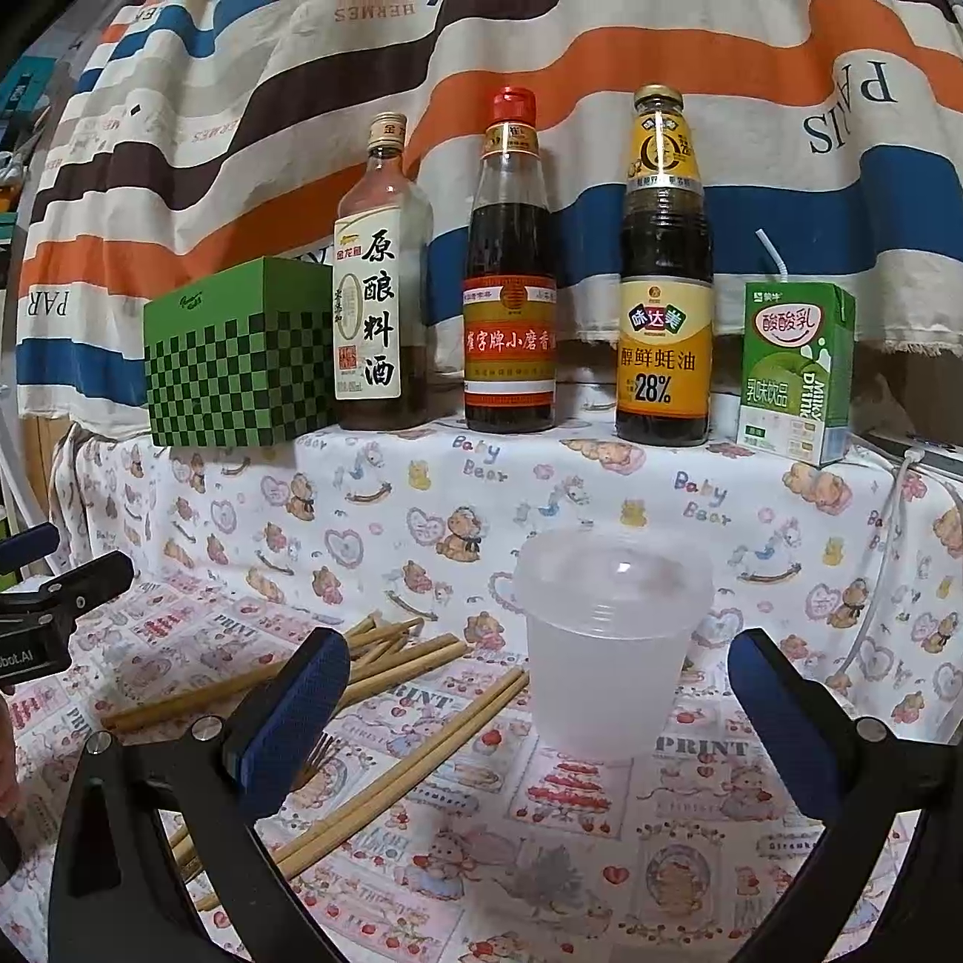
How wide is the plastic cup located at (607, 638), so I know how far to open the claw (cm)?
7.4 centimeters
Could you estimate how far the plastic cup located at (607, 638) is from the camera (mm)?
175 millimeters
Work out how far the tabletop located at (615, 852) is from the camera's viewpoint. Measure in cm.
15.1 centimeters
